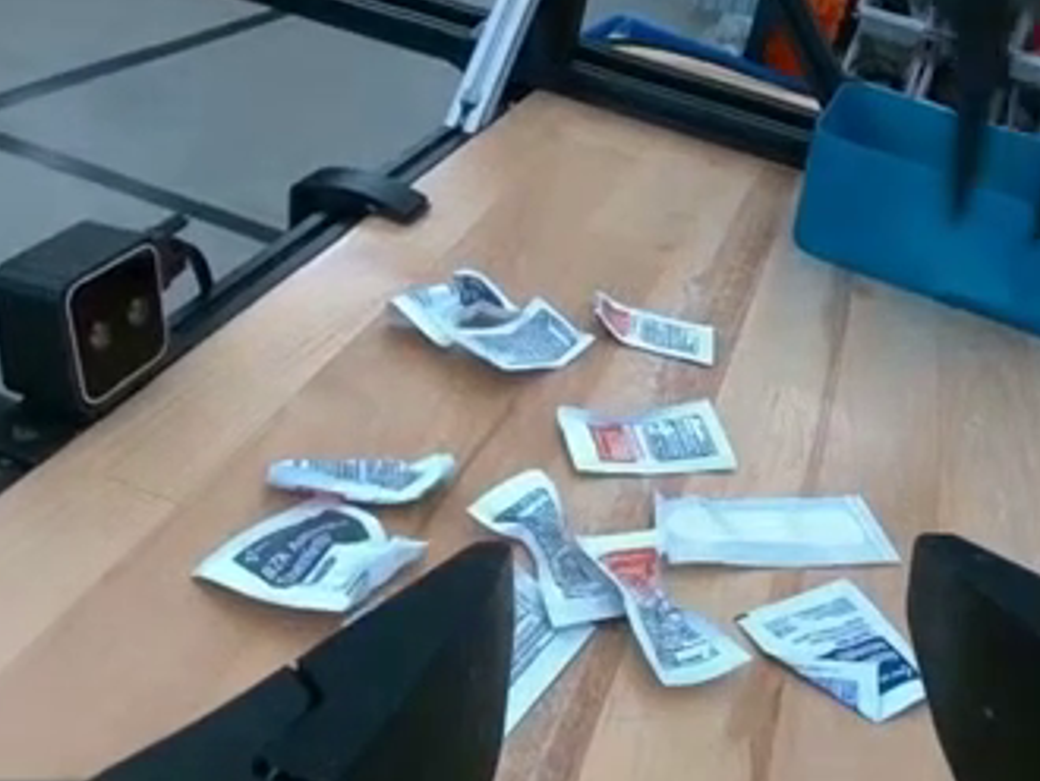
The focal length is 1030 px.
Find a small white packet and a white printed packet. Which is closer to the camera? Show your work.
Small white packet: pixel (313, 555), depth: about 29.2 cm
White printed packet: pixel (672, 442), depth: about 38.5 cm
Compare the depths: 29.2 < 38.5
Closer: small white packet
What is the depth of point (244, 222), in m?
1.967
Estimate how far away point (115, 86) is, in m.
2.366
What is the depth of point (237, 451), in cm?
33.0
